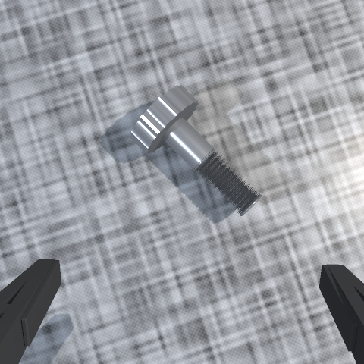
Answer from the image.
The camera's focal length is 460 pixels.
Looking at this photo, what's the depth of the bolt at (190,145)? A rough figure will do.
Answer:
Depth: 23 centimeters.
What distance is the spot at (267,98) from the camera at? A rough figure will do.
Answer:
That's 26 centimeters.
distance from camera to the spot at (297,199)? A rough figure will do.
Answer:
Roughly 26 centimeters from the viewpoint.
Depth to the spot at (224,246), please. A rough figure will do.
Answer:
Approximately 26 centimeters.
